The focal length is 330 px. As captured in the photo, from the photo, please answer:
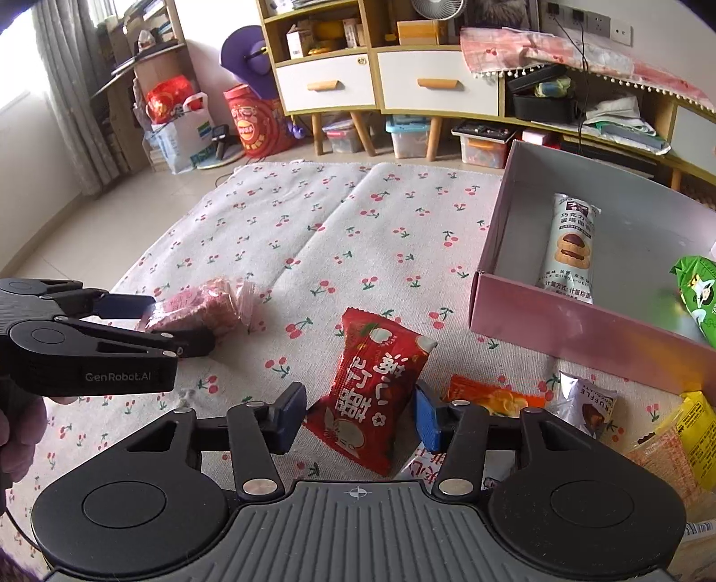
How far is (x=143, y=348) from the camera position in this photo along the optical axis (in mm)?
129

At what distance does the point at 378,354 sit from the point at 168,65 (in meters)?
2.004

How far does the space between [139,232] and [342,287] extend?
1.316 meters

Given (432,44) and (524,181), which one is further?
(432,44)

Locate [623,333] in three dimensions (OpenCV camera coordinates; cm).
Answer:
(12.8, 1.2, 12.5)

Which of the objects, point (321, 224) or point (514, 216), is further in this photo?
point (321, 224)

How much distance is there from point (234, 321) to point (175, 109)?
1.587 m

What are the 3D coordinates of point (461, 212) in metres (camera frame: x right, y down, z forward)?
(0.084, -0.080, 0.261)

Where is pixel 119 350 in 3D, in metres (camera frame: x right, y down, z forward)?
(-0.107, 0.019, 0.121)

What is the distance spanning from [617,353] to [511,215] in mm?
148

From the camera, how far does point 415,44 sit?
2.384 feet

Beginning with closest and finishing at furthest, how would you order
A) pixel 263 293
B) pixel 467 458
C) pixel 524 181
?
1. pixel 467 458
2. pixel 263 293
3. pixel 524 181

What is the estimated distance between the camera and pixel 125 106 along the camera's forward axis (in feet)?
4.720

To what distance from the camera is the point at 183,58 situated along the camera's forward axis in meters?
1.253

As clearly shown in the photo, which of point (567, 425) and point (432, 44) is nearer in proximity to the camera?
point (567, 425)

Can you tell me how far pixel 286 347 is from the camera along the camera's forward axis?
0.197 metres

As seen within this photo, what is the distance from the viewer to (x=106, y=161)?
1.594 meters

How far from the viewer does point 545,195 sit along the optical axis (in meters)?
0.259

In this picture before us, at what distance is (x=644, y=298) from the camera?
6.92 inches

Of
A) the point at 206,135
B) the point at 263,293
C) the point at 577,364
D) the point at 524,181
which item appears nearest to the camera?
the point at 577,364

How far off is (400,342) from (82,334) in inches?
5.69

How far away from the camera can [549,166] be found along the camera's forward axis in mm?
250

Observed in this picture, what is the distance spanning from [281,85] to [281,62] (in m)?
0.096
